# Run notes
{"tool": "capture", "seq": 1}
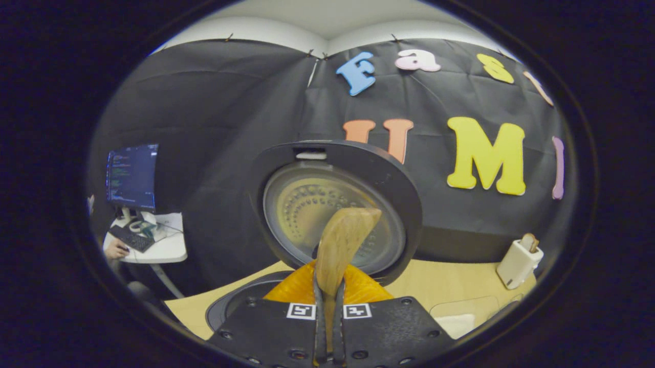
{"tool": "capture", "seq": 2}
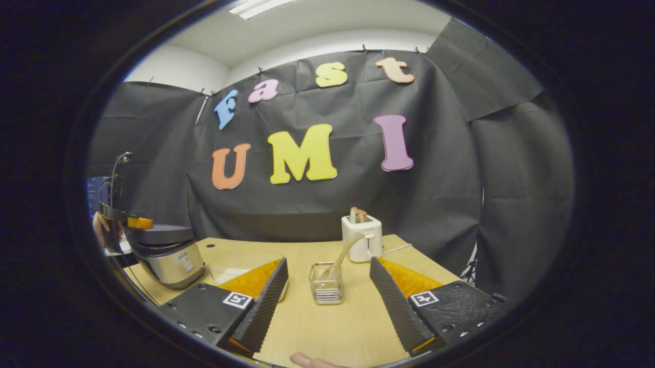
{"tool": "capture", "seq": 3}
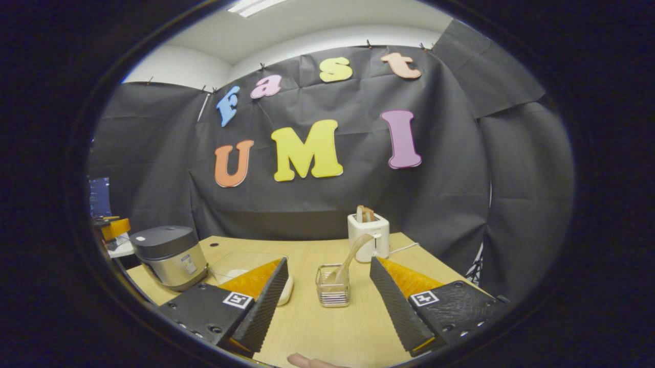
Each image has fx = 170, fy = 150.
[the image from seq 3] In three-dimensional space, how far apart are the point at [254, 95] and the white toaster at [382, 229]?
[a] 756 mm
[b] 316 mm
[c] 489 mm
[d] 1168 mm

d

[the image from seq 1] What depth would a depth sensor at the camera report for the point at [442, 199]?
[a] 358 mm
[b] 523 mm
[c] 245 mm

b

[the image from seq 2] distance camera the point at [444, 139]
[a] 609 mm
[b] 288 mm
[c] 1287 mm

a

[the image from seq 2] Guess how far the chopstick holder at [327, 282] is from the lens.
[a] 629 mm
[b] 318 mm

b

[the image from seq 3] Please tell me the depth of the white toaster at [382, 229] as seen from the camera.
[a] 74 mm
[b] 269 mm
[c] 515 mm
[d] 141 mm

c

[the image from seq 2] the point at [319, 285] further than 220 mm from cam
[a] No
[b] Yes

b

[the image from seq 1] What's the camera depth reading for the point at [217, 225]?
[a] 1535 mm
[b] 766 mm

b

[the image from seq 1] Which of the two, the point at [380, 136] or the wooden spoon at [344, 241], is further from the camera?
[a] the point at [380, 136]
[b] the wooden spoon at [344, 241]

a

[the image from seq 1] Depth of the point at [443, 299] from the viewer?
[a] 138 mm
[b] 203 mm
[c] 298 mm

c

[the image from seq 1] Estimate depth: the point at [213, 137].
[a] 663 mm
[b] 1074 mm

a

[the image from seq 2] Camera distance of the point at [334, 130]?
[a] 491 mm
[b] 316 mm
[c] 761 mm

c

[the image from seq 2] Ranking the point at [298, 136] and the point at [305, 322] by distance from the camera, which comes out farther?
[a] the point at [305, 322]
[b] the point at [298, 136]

b

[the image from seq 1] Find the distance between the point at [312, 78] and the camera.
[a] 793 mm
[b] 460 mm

a

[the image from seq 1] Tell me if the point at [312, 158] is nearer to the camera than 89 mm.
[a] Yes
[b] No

b

